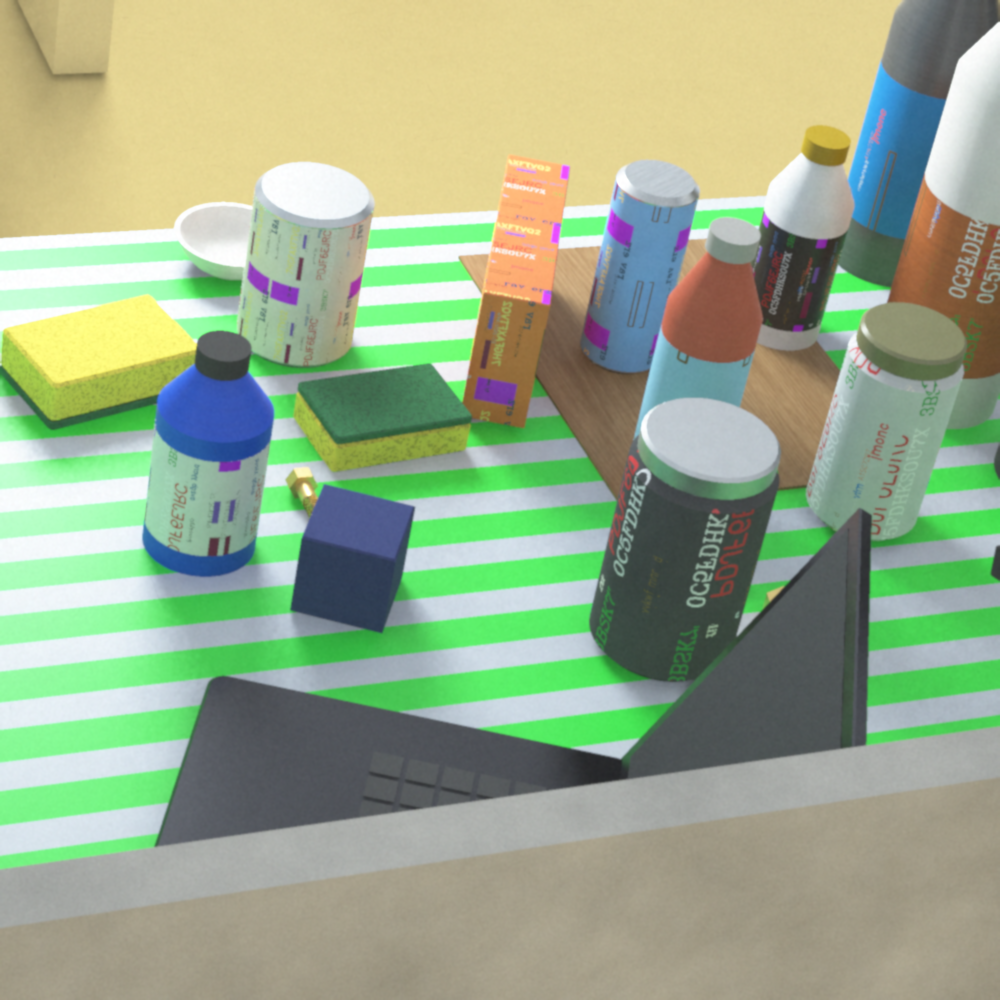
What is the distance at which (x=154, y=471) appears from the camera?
1548mm

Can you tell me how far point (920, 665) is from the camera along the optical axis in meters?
1.615

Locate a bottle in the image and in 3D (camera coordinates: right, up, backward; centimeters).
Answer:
(802, 240), at (19.6, 16.8, -180.8)

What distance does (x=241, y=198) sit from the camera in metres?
3.146

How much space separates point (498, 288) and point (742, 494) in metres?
0.267

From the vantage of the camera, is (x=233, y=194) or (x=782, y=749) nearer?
(x=782, y=749)

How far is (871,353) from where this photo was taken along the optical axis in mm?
1632

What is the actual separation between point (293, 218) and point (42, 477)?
0.726 ft

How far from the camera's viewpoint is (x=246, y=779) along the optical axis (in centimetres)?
142.7

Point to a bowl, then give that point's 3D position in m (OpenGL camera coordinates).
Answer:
(216, 238), at (-0.188, 0.173, -1.845)

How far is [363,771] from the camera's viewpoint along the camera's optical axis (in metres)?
1.446

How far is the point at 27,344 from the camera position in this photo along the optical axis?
1.664 m

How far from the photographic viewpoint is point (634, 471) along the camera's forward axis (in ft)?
4.938

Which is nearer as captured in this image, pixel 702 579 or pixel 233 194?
pixel 702 579

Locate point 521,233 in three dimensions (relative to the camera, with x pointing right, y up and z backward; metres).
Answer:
(0.013, 0.166, -1.742)

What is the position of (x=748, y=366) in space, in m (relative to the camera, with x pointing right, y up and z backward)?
(0.147, 0.079, -1.651)

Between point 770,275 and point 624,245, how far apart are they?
132 millimetres

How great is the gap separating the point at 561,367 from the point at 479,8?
190.6 centimetres

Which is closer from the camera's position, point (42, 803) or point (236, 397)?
point (42, 803)
